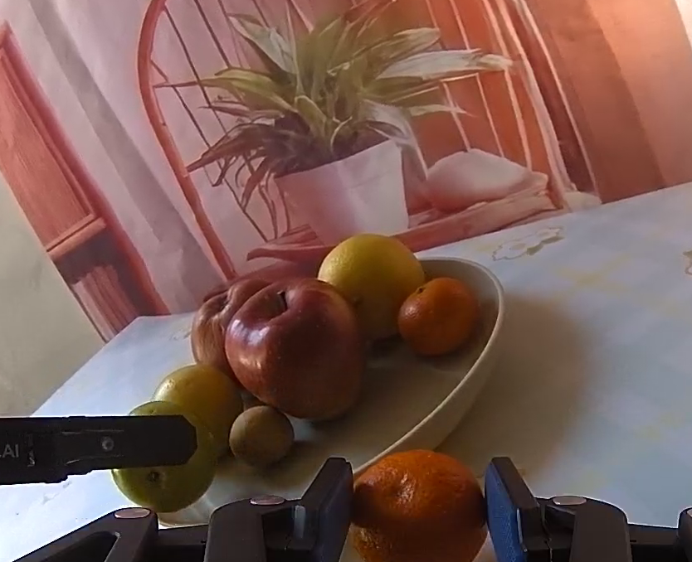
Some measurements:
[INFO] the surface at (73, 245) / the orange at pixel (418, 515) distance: 78.0 cm.
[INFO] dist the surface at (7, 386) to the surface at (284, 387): 97.8 cm.
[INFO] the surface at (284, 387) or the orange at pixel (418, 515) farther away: The surface at (284, 387).
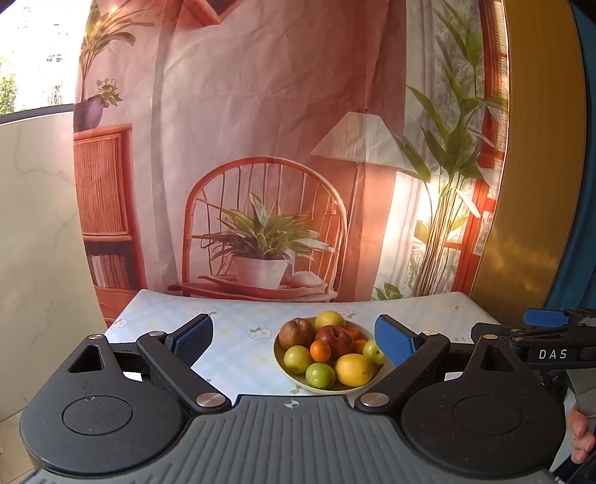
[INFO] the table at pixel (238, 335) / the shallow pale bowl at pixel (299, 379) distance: 15.9 cm.
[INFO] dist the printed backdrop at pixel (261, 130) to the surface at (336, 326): 43.3 cm.
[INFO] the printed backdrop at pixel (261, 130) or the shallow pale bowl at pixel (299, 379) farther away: The printed backdrop.
